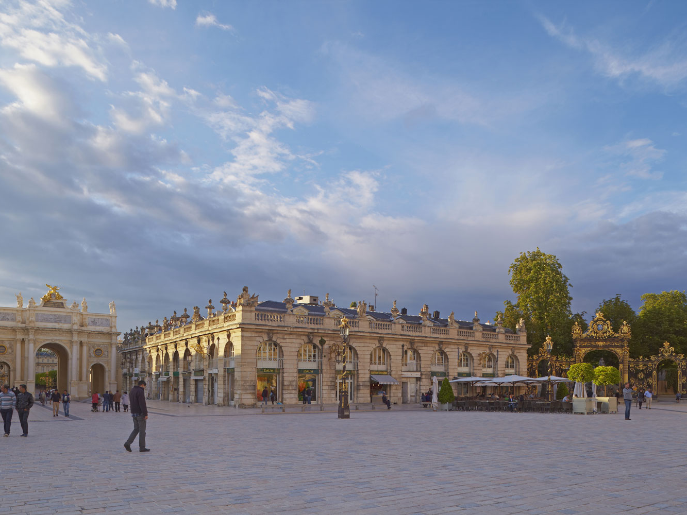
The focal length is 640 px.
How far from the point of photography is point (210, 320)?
166ft

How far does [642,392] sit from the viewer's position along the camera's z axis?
1938 inches

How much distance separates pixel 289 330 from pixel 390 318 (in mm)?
14614

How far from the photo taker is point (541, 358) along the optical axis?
57.1m

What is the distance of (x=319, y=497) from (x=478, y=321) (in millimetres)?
51903

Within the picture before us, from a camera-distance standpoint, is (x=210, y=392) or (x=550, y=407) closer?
(x=550, y=407)

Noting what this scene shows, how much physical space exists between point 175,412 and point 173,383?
24339 millimetres

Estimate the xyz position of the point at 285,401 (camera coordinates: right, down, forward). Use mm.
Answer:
(-4146, 10245, 45730)

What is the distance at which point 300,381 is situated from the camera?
156 ft

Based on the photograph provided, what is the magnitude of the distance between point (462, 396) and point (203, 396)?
67.4 ft

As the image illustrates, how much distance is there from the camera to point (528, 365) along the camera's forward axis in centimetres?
6237

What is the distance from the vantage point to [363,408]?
144 ft

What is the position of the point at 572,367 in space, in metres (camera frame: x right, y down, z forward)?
(13.60, 6.55, 38.65)

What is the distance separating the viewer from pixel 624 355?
5163 centimetres

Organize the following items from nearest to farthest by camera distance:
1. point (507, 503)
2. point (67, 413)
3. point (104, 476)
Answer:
point (507, 503), point (104, 476), point (67, 413)

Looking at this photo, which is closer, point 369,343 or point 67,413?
point 67,413

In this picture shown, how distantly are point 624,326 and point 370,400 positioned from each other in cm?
2119

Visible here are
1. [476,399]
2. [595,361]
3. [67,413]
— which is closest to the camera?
[67,413]

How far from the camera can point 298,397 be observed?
46.8 meters

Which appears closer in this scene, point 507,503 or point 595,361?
point 507,503

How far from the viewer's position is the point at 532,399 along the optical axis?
136ft

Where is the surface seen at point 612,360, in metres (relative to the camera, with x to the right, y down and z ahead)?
(27.50, 10.58, 66.56)

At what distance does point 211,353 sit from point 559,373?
2998 cm
